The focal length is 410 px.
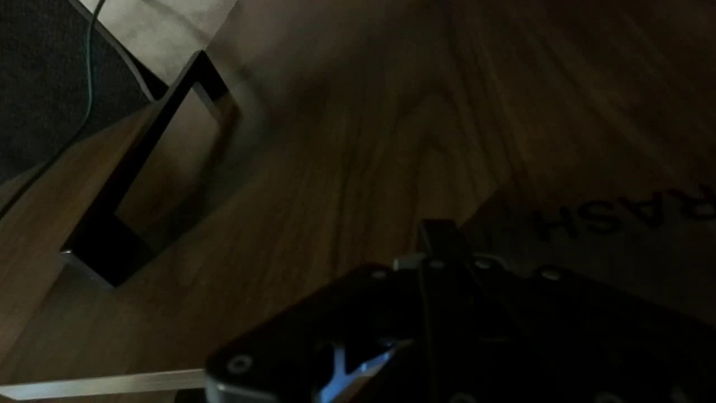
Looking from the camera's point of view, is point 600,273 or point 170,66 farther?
point 170,66

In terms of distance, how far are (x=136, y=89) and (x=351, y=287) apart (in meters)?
1.226

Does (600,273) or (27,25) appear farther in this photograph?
(27,25)

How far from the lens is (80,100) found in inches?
45.31

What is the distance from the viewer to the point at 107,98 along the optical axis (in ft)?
3.738

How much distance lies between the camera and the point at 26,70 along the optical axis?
1088 millimetres

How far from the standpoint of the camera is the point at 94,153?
0.945m

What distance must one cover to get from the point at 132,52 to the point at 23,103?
1.288 ft

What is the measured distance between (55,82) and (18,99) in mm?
141

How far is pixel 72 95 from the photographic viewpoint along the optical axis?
114.3 centimetres

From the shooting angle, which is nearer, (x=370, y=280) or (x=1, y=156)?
(x=370, y=280)

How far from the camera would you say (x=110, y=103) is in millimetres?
1150

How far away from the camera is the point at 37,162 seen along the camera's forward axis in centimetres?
129.6

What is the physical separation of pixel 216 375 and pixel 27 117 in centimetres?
147.7

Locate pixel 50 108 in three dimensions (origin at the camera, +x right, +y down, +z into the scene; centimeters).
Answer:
(-88.7, -27.0, 117.1)

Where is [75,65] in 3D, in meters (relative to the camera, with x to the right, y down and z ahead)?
(-0.751, -0.361, 1.078)

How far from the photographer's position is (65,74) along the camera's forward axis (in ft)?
3.597
